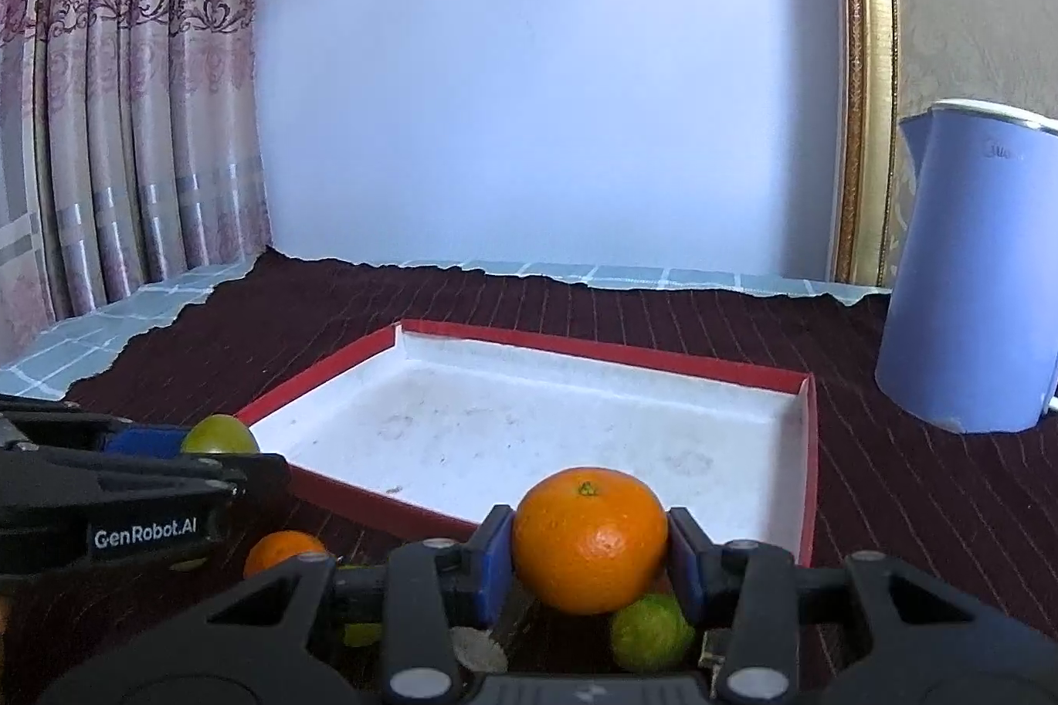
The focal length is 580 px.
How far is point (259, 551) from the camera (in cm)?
21.3
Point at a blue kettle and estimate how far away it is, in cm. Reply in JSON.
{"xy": [988, 274], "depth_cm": 31.4}
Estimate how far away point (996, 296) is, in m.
0.314
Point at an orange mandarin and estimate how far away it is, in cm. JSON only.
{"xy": [590, 540], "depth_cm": 11.9}
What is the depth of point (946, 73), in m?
0.593
